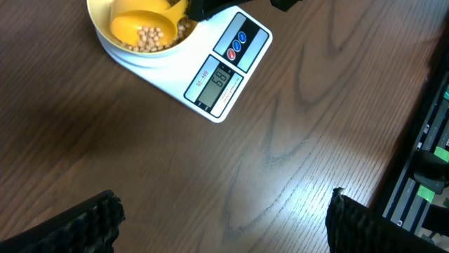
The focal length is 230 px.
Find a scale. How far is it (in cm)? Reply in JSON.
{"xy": [203, 73], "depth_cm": 29.9}
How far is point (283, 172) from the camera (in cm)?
32.0
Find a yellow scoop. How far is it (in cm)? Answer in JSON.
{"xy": [135, 13], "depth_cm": 21.2}
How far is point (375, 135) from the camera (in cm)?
33.9
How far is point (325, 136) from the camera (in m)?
0.331
